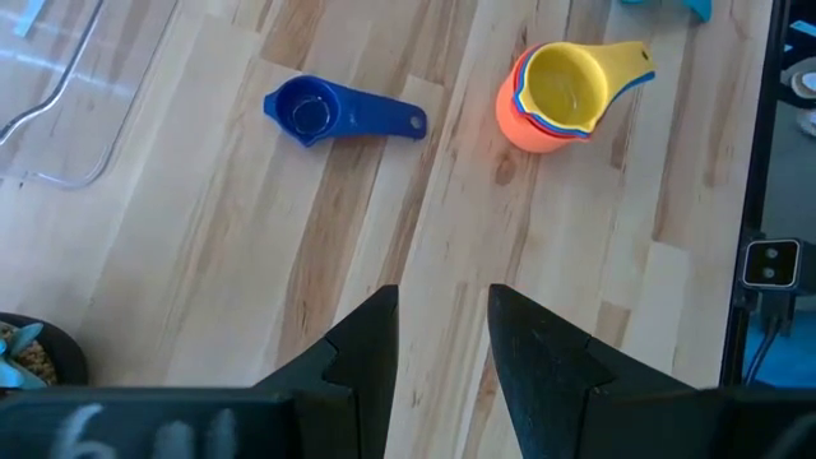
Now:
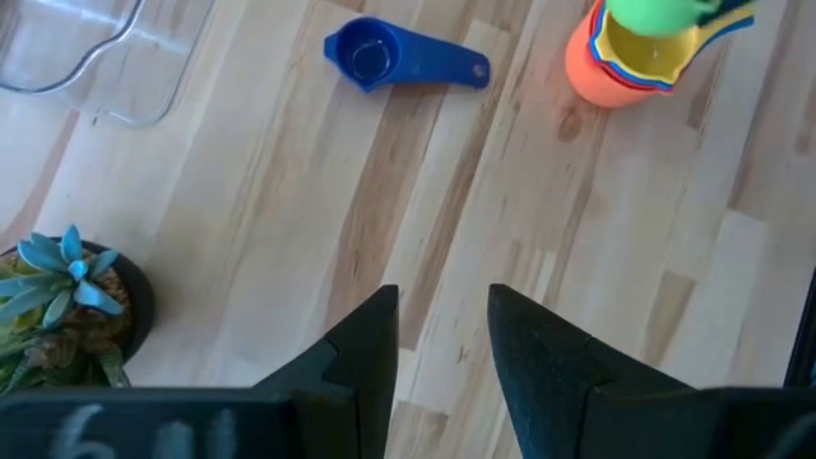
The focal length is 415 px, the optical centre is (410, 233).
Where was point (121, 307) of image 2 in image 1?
[46, 383]
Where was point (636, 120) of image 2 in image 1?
[565, 162]
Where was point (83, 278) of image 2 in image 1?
[2, 356]
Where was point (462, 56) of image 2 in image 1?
[399, 110]
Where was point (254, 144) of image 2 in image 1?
[195, 200]
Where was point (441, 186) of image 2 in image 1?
[386, 233]
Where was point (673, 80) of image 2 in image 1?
[590, 129]
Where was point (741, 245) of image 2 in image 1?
[667, 273]
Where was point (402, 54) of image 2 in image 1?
[341, 109]
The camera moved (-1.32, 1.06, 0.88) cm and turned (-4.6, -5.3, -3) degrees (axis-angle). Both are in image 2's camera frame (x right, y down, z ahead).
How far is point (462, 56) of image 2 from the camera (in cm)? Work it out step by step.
In image 1: (399, 110)
Lens distortion: small
Without the rotation = (399, 110) rotated by (4.6, 5.3, 3) degrees = (445, 73)
Shift in x = 445 - 462 = -17 px
Pixels from centre = 445 - 410 = 35 px
Depth = (focal length * move right - pixels from centre * move ahead) / shift = (415 * (-1.32) - 35 * 0.88) / (-17) = (-547.8 - 30.8) / (-17) = -578.6 / (-17) = 34.0 cm
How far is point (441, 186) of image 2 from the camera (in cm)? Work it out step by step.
In image 1: (386, 233)
Lens distortion: small
Without the rotation = (386, 233) rotated by (4.6, 5.3, 3) degrees = (425, 199)
Shift in x = 425 - 441 = -16 px
Pixels from centre = 425 - 410 = 15 px
Depth = (focal length * move right - pixels from centre * move ahead) / shift = (415 * (-1.32) - 15 * 0.88) / (-16) = (-547.8 - 13.2) / (-16) = -561 / (-16) = 35.1 cm
